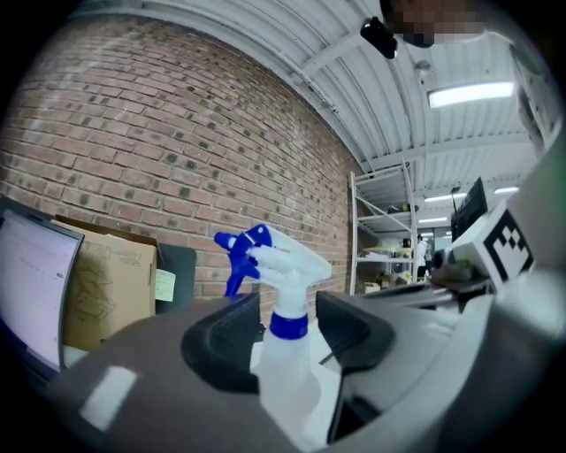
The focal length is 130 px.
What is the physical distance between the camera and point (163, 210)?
0.366 m

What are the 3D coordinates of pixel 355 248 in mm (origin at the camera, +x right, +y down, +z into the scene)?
(693, 210, 1196)

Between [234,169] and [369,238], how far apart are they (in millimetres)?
1943

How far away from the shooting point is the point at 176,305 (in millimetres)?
261

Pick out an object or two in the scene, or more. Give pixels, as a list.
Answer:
- white spray bottle (285,265)

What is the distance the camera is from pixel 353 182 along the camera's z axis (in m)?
1.333

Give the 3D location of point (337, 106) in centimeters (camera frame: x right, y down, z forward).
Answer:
(67.3, -152.9, 129.3)

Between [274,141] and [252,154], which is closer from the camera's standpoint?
[252,154]

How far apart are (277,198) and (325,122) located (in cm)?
124.8

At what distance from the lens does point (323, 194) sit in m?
1.019

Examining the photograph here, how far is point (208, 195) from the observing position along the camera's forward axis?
18.74 inches

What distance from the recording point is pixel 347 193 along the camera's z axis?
1.357 m

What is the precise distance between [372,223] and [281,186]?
1195 mm

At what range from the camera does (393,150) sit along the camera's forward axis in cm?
174.0

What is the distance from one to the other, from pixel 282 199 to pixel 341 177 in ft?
3.020

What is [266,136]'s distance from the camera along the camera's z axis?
679mm

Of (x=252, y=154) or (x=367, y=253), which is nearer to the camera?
(x=252, y=154)

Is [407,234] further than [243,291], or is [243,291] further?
[407,234]
